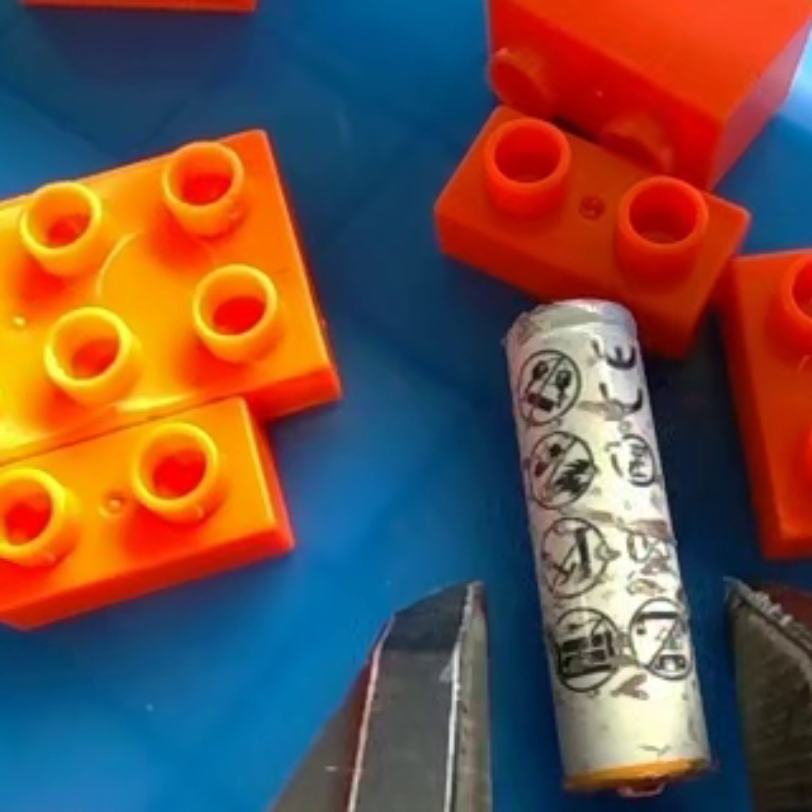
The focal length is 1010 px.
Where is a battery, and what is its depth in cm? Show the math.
Location: (602, 544)
Edges: (571, 303), (640, 786)
Size in pixels = √((640 − 571)² + (786 − 303)²) = 488 px
Physical size ≈ 5.0 cm
Depth = focal length × physical size ÷ size in pixels = 1010 × 5.0 ÷ 488 = 10.3 cm
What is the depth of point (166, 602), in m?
0.112
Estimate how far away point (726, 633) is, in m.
0.108
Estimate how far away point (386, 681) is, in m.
0.077
